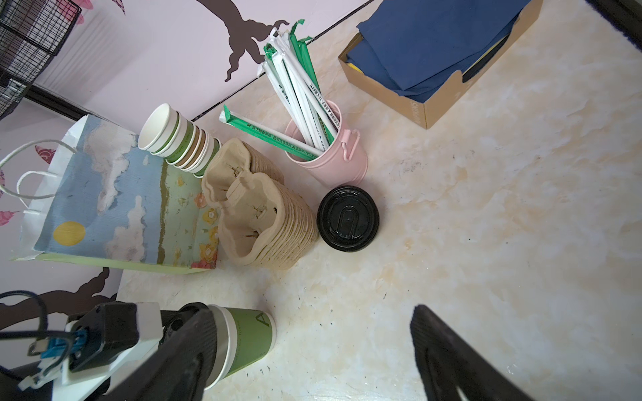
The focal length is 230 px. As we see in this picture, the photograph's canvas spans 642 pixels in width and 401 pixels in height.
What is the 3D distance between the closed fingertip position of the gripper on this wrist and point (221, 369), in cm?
24.7

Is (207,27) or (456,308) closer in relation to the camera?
(456,308)

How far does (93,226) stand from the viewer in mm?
323

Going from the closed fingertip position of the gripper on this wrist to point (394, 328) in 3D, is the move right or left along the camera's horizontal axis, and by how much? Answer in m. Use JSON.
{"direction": "right", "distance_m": 0.106}

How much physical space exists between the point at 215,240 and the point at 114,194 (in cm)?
20.1

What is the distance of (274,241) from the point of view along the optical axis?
276 millimetres

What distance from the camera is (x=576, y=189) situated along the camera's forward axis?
243 millimetres

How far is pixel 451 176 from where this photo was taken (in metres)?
0.309

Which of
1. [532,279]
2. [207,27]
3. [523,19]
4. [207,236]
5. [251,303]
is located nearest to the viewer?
[532,279]

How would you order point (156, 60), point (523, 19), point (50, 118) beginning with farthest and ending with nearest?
point (50, 118) → point (156, 60) → point (523, 19)

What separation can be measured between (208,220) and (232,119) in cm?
29.1

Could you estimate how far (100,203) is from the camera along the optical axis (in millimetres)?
337

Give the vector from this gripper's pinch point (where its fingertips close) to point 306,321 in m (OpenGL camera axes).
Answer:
(-0.007, -0.138, -0.251)

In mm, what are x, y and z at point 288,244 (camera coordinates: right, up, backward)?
(-31, -67, -296)

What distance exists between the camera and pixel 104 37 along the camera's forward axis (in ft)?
1.901

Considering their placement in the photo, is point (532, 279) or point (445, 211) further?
point (445, 211)

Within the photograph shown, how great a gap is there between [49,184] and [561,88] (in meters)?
0.679

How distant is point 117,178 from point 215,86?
0.465 meters

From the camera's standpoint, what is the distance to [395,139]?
1.213ft

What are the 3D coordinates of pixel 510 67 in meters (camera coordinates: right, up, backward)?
(0.280, 0.162, -0.316)

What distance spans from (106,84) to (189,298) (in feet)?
2.176

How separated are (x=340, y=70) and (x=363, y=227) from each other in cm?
33.9

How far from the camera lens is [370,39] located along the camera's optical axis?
15.29 inches

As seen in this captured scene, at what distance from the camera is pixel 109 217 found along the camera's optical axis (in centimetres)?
34.3

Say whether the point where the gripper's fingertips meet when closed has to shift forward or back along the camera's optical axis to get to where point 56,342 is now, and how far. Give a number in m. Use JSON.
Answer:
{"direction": "forward", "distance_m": 0.049}

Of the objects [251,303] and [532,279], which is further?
[251,303]

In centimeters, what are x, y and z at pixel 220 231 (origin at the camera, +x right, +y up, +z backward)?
(-13.1, -5.5, -32.3)
